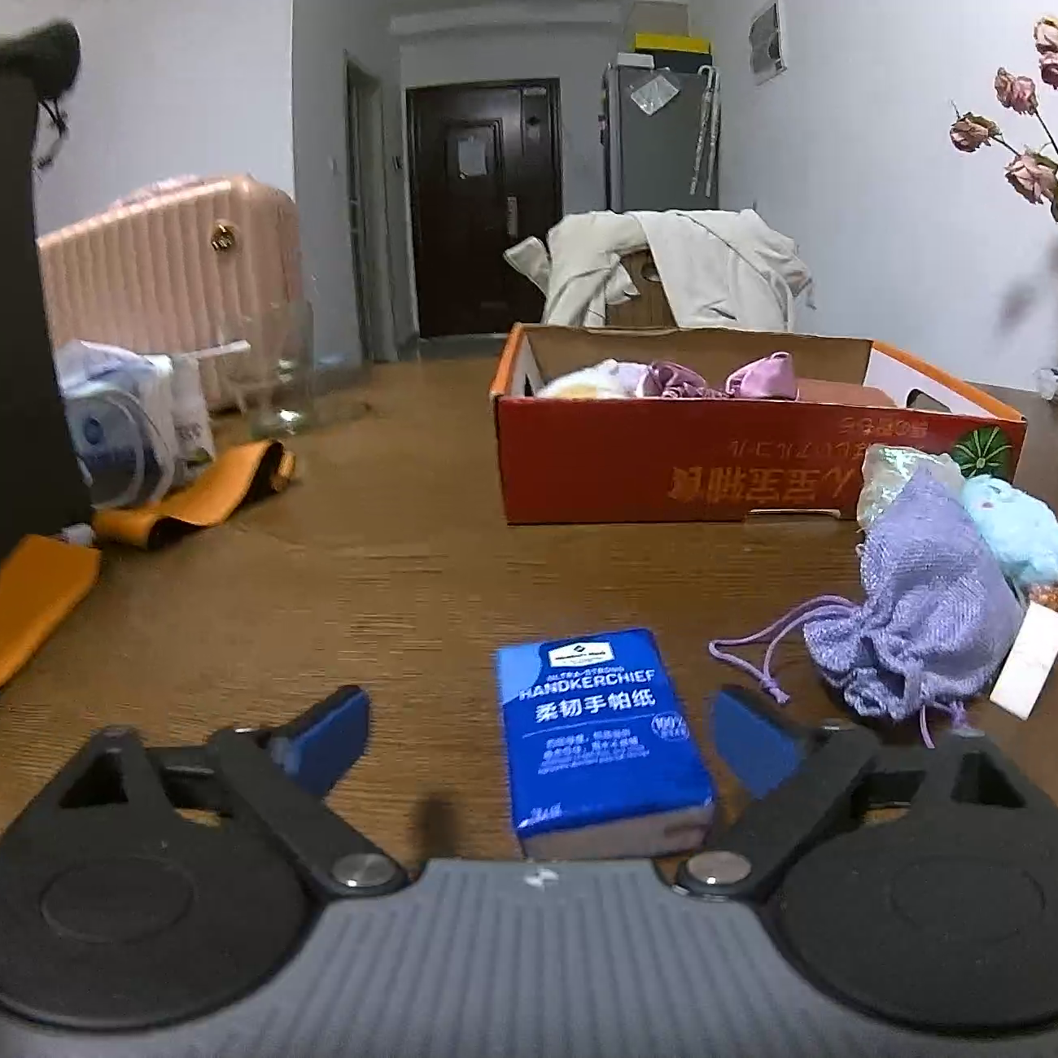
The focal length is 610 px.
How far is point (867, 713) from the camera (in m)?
0.176
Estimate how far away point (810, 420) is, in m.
0.292
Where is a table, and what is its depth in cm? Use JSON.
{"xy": [382, 570], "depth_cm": 29.4}
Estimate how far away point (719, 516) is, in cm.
32.6
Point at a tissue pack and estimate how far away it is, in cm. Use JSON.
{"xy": [601, 736], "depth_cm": 16.4}
